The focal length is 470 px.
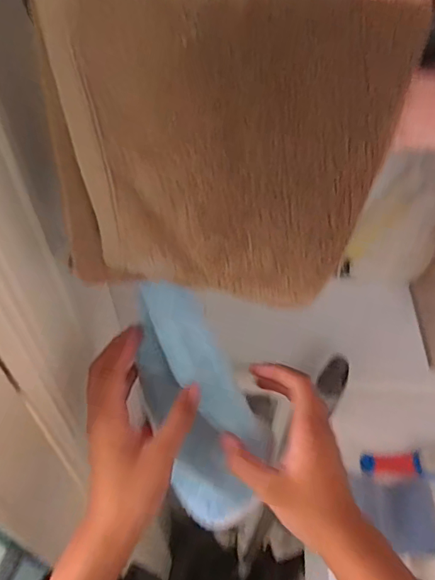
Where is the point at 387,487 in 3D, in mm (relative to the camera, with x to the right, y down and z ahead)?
(236, 272, 637)

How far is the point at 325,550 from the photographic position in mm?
335

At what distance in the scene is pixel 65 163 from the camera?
10.12 inches

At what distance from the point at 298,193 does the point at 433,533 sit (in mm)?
538

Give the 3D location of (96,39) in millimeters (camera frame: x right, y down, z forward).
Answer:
(-52, -107, 200)

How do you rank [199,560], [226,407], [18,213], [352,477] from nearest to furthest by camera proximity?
[18,213]
[226,407]
[352,477]
[199,560]

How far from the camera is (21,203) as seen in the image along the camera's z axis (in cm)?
31.3

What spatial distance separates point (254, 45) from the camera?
7.70 inches

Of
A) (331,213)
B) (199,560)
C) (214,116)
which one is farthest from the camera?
(199,560)

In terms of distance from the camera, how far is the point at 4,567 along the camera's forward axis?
1.478ft

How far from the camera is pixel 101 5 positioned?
191mm

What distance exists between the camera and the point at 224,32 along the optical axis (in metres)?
0.19

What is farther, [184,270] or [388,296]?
[388,296]

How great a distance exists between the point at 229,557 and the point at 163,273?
109.5cm

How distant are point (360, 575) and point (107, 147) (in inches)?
12.77

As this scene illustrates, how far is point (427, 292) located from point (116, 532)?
330mm

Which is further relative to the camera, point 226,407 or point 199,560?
point 199,560

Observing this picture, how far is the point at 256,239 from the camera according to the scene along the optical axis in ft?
0.91

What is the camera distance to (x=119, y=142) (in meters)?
0.24

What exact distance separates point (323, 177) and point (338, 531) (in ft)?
0.83

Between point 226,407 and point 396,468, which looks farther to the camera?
point 396,468

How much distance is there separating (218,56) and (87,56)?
5.7 centimetres

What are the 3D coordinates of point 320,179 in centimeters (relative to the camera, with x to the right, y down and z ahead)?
(5.4, -5.8, 23.9)
